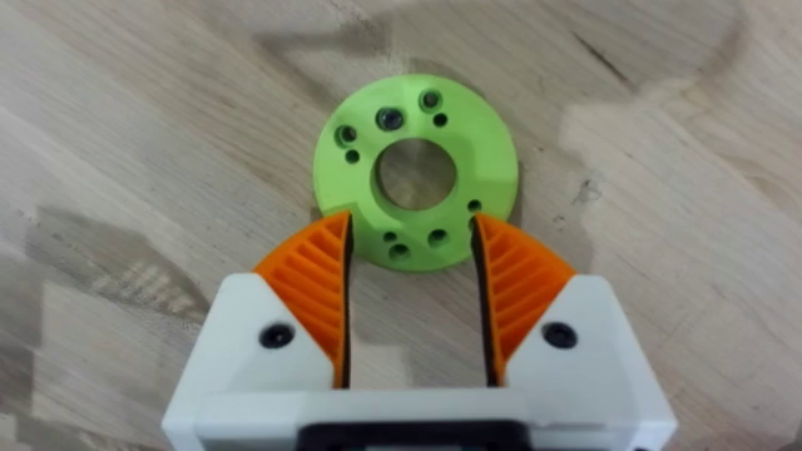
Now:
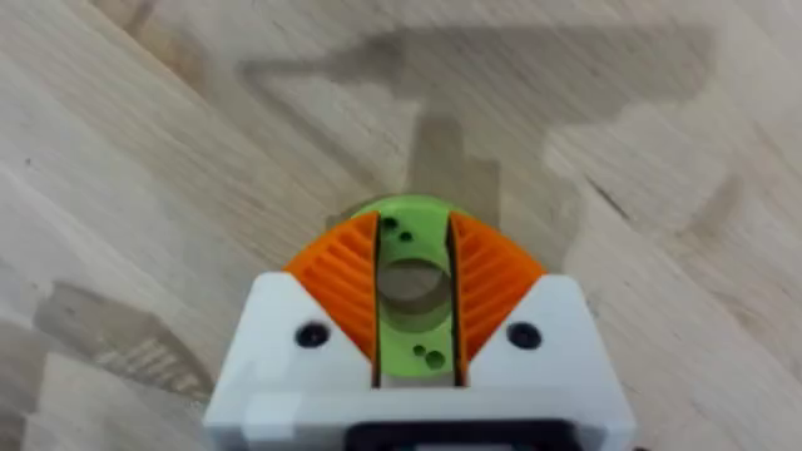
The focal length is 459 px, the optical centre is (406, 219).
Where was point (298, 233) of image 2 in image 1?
[274, 131]
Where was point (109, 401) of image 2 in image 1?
[109, 328]
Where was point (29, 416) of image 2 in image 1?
[36, 350]
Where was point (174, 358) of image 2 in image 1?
[167, 280]
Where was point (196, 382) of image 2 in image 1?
[190, 303]
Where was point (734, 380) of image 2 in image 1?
[757, 255]
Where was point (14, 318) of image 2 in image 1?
[5, 249]
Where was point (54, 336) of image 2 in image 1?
[46, 265]
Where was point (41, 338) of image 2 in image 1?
[35, 269]
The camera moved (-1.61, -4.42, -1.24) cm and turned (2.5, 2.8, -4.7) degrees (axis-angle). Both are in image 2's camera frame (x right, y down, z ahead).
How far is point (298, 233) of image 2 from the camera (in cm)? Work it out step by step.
Match in image 1: (274, 131)
Lens distortion: small
With the camera's turn undone = (274, 131) rotated by (-2.5, -2.8, 4.7) degrees = (257, 139)
Disparity in y = 139 - 233 = -94 px
Pixels from centre = 139 - 219 = -80 px
Depth = (focal length · move down - pixels from centre · move ahead) / disparity = (459 · (-4.42) - (-80) · (-1.24)) / (-94) = (-2028.78 - 99.2) / (-94) = -2127.98 / (-94) = 22.6 cm
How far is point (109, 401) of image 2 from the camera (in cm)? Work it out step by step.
Match in image 1: (109, 328)
Lens distortion: small
With the camera's turn undone = (109, 328) rotated by (-2.5, -2.8, 4.7) degrees = (63, 327)
Disparity in y = 327 - 401 = -74 px
Pixels from centre = 327 - 219 = 108 px
Depth = (focal length · move down - pixels from centre · move ahead) / disparity = (459 · (-4.42) - 108 · (-1.24)) / (-74) = (-2028.78 - (-133.92)) / (-74) = -1894.86 / (-74) = 25.6 cm
